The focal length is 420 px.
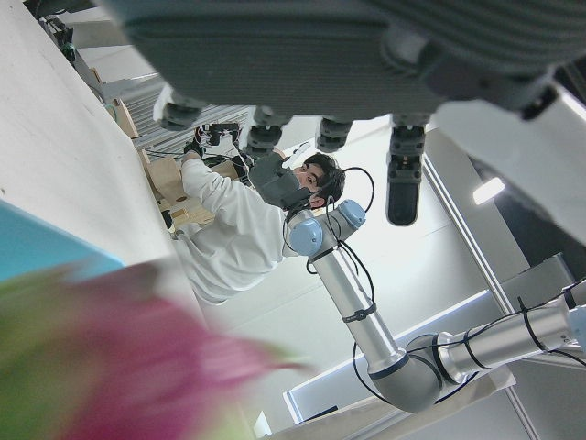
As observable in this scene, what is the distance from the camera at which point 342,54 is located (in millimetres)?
76

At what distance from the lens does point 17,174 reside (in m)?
0.493

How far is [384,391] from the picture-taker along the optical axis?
0.777 m

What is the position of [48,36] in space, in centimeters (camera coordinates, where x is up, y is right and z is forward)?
(40.7, -55.1, 94.3)

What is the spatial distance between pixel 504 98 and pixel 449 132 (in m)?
0.013

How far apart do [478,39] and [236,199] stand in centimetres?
146.2

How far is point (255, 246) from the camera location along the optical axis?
5.306ft

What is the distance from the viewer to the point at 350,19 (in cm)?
7.0

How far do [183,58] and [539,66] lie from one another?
0.061 metres

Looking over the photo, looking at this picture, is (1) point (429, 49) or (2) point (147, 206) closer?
(1) point (429, 49)

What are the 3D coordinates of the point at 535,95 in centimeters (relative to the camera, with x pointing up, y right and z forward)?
(2.0, 3.9, 6.8)

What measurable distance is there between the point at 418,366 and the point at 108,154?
0.837m

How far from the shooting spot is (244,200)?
1533 millimetres

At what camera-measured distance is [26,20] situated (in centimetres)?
80.8

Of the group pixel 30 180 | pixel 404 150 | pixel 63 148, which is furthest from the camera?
pixel 63 148

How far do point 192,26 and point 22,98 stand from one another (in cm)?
67.1

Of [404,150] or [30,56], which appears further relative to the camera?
[30,56]

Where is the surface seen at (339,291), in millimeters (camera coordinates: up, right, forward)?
(-136, 83, 789)

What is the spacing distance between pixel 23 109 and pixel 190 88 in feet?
2.097

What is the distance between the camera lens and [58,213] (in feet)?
1.850

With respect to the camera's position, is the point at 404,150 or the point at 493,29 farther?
the point at 404,150

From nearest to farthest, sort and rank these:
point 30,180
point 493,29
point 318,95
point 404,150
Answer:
point 493,29, point 318,95, point 404,150, point 30,180

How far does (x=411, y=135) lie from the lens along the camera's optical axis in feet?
0.626
